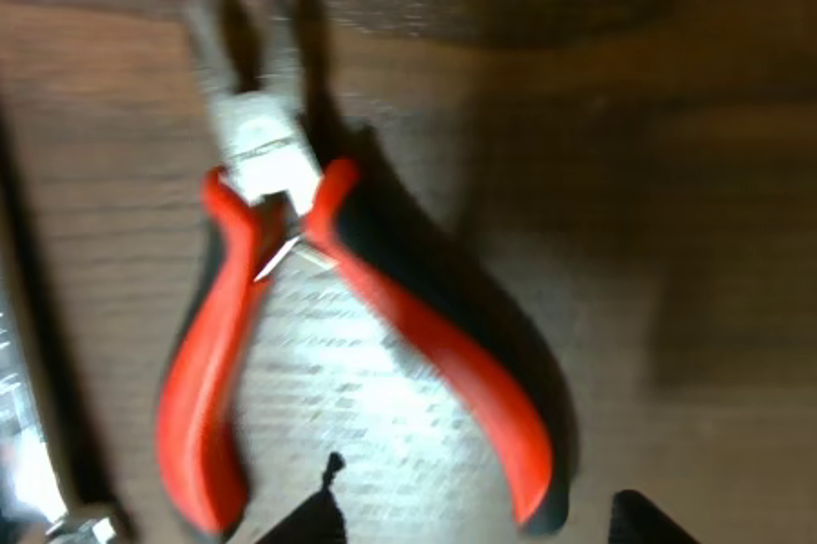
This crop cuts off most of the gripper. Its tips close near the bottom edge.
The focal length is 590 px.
Distance from the jaw tips to the handle seen at (396, 274) along the approach axis in metres? Just the number.
0.016

Give the up/down error between the gripper's forward axis and the handle seen at (396, 274), measured in the wrist camera view. Report lengths in metres.
up 0.039

Horizontally speaking, is the handle seen at (396, 274) right of the tool tip?
no

